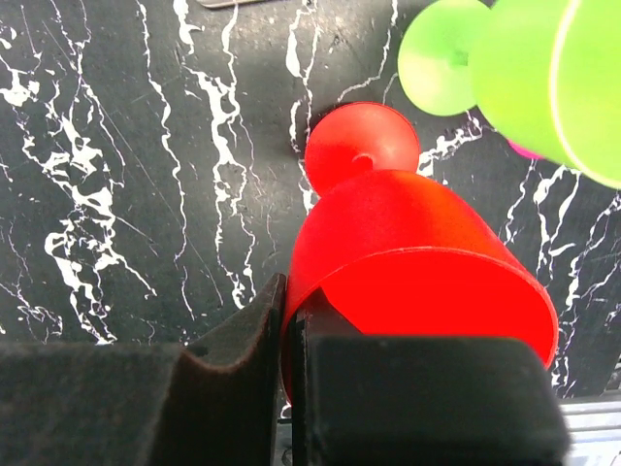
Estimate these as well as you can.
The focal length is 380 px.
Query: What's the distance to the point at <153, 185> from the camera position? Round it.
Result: roughly 0.28 meters
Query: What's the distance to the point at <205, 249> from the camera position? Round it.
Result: roughly 0.30 meters
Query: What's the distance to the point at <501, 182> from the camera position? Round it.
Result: roughly 0.30 meters
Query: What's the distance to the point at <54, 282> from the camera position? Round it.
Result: roughly 0.30 meters
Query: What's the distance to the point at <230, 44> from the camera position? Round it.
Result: roughly 0.24 meters
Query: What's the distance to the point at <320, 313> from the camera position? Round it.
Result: roughly 0.10 meters
